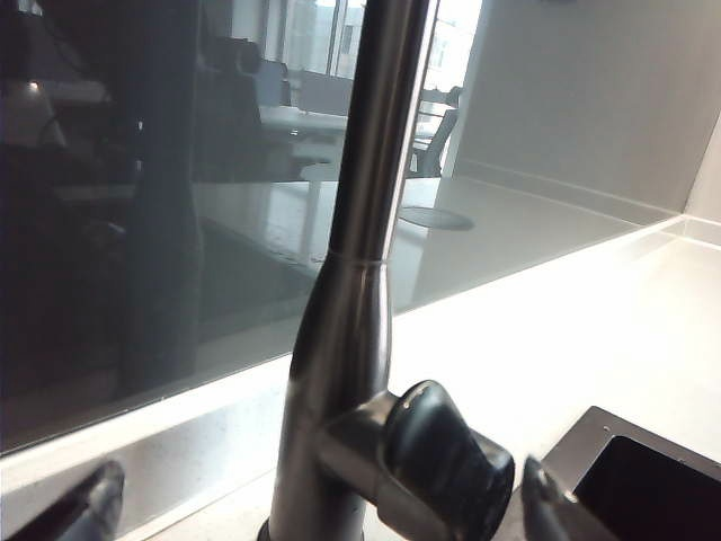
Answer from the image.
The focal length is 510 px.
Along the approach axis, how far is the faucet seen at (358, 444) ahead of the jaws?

The along-axis distance from the fingertips to the faucet seen at (358, 444) works out to 6.8 centimetres.

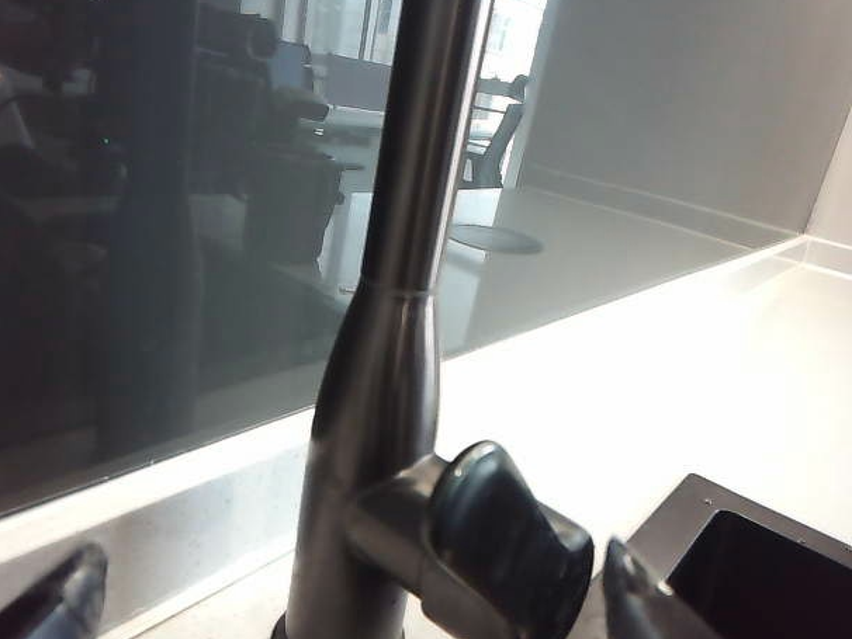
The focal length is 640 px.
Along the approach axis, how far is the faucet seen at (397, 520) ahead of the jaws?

The along-axis distance from the fingertips to the faucet seen at (397, 520) works out to 6.8 centimetres.

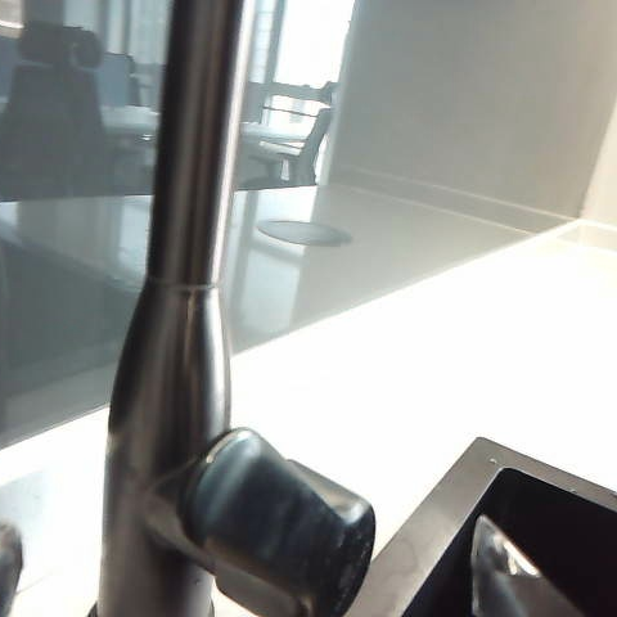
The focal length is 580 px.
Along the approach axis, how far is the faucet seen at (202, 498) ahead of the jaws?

The along-axis distance from the fingertips to the faucet seen at (202, 498) works out to 0.6 centimetres.

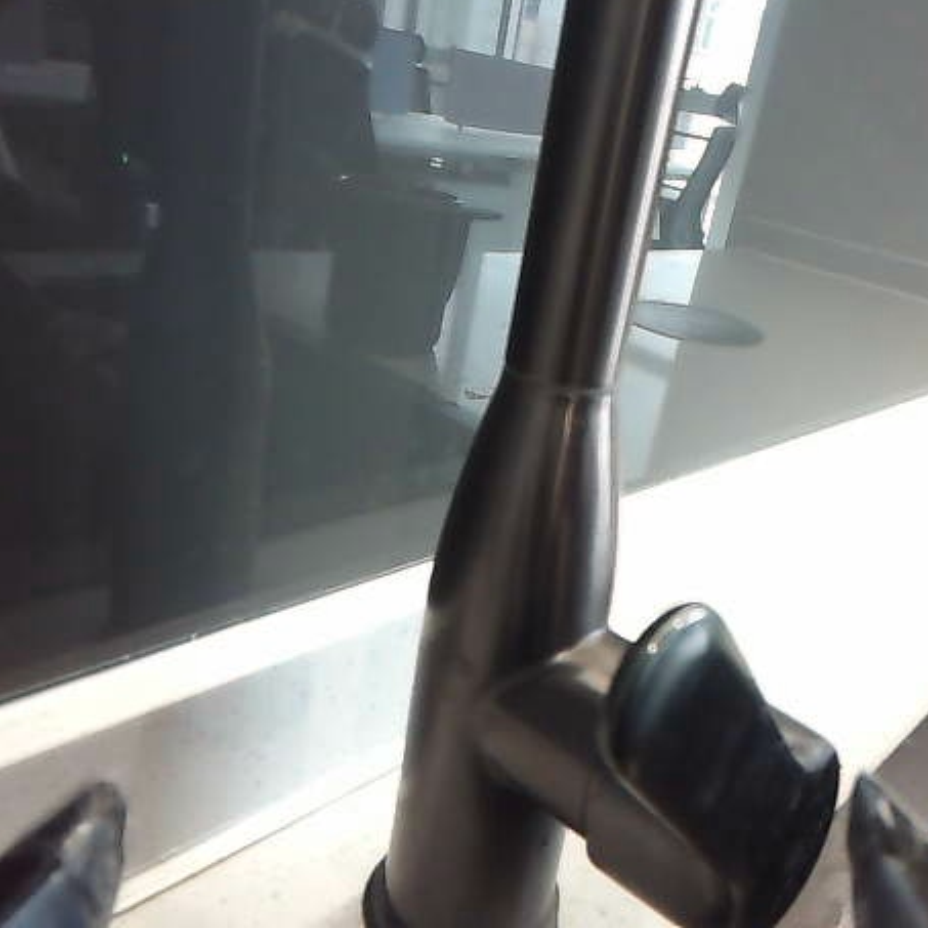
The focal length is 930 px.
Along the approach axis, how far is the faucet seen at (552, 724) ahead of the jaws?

The along-axis distance from the fingertips to the faucet seen at (552, 724) works out to 7.0 centimetres.

